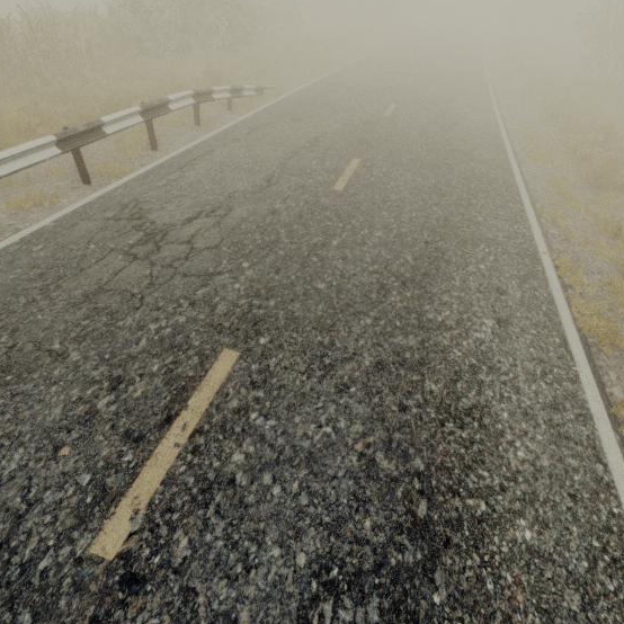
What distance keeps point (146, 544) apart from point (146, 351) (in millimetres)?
1665

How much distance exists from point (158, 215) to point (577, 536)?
602 centimetres

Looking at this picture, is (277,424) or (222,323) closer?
(277,424)

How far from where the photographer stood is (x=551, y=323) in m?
4.38

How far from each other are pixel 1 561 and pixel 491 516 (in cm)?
323

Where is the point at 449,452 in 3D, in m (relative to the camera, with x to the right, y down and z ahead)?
(1.16, 1.17, 3.04)

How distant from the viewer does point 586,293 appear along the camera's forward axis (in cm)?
514

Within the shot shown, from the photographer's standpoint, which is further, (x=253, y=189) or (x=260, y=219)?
(x=253, y=189)

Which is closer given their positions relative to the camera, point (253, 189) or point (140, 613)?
point (140, 613)

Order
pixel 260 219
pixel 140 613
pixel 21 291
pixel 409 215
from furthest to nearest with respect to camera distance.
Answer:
1. pixel 409 215
2. pixel 260 219
3. pixel 21 291
4. pixel 140 613

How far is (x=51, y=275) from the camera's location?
4378mm

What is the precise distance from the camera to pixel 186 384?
3319 millimetres

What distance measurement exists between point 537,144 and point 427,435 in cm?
1063

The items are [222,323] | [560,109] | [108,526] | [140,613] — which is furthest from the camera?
[560,109]

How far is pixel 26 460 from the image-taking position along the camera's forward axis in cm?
279

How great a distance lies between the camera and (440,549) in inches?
99.6

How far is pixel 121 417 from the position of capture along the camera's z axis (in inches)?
121

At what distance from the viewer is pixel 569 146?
1015cm

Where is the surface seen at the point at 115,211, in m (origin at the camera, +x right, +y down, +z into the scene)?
(-2.99, -1.55, 5.58)

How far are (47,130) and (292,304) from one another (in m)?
7.15

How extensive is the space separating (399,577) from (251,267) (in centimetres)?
347

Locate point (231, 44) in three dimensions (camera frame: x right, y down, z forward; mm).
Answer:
(-3735, -12496, 16365)

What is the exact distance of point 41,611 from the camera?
219 centimetres
